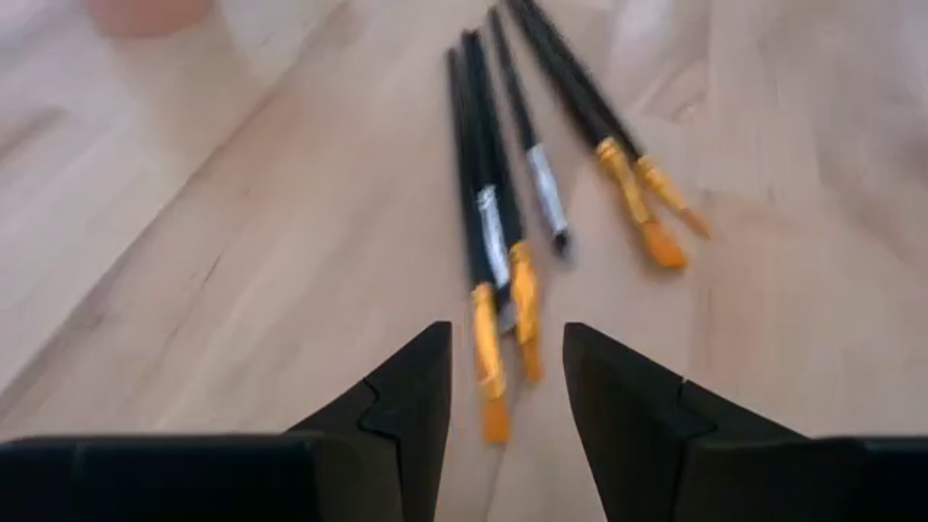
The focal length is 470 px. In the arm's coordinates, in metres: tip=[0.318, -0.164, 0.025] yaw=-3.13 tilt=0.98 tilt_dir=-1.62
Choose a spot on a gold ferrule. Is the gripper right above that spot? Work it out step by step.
Gold ferrule: pixel (490, 374)
Going straight down, the gripper lands at: (494, 396)
Gap right in the image ≈ -0.001 m
Gap up in the image ≈ 0.006 m
Image right, in the arm's axes = (cos(yaw), sin(yaw)) = (cos(-3.13), sin(-3.13)) = (-1.000, -0.012)
Image up, in the arm's axes = (-sin(yaw), cos(yaw)) = (0.012, -1.000)
Move = gap right × image right + gap up × image up = -0.001 × (-1.000, -0.012) + 0.006 × (0.012, -1.000) = (0.001, -0.006) m
New position = tip + move = (0.318, -0.164) + (0.001, -0.006) = (0.319, -0.170) m
Distance to move = √(0.001² + (-0.006)²) = 0.006 m
Lined up (within 0.02 m)? 0.006 < 0.02, so yes
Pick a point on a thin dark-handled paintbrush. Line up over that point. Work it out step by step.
Thin dark-handled paintbrush: pixel (661, 247)
Going straight down, the gripper lands at: (494, 396)
Gap right in the image ≈ 0.059 m
Gap up in the image ≈ 0.051 m
Image right, in the arm's axes = (cos(yaw), sin(yaw)) = (cos(-3.13), sin(-3.13)) = (-1.000, -0.012)
Image up, in the arm's axes = (-sin(yaw), cos(yaw)) = (0.012, -1.000)
Move = gap right × image right + gap up × image up = 0.059 × (-1.000, -0.012) + 0.051 × (0.012, -1.000) = (-0.058, -0.052) m
New position = tip + move = (0.318, -0.164) + (-0.058, -0.052) = (0.260, -0.216) m
Distance to move = √((-0.058)² + (-0.052)²) = 0.078 m
Lined up before moving (within 0.02 m)? 0.078 ≥ 0.02, so no
